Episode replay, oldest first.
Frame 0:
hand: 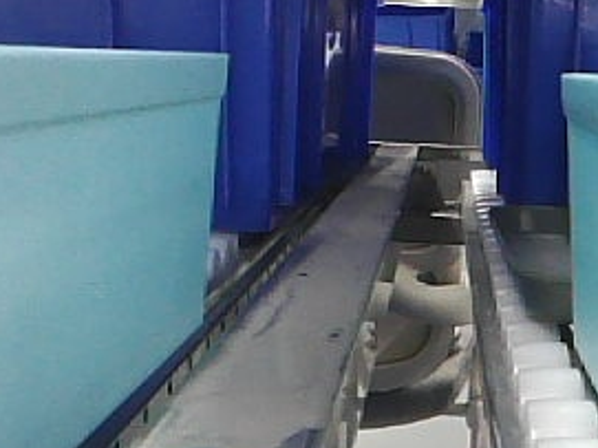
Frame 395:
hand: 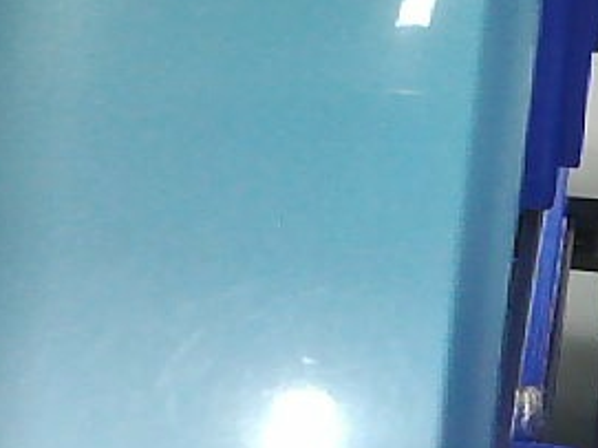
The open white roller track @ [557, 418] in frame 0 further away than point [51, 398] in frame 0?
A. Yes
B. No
A
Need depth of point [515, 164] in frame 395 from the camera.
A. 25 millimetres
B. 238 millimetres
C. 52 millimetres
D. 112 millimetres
D
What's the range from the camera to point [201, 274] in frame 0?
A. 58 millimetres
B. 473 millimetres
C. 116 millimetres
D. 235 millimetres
B
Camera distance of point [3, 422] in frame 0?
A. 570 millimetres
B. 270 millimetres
B
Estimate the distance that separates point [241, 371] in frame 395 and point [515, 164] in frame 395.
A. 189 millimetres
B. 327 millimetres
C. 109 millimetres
C
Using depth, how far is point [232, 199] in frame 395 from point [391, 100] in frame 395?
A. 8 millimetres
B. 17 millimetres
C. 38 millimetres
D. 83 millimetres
C
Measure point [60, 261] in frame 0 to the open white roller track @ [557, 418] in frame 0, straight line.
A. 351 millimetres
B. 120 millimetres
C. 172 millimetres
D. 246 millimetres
C
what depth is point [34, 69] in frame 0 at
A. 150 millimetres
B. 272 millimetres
B
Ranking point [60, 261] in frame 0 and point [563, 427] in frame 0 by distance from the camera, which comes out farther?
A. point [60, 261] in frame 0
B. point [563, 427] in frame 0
B
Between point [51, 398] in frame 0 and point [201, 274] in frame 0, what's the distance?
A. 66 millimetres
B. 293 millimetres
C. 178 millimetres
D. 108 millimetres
C
